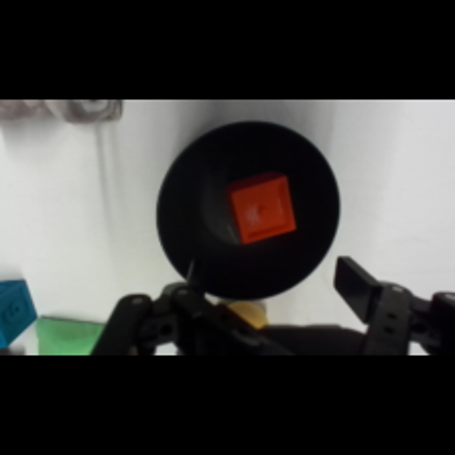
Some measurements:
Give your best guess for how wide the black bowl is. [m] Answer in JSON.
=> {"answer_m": 0.171}
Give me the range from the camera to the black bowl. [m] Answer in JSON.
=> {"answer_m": 0.280}
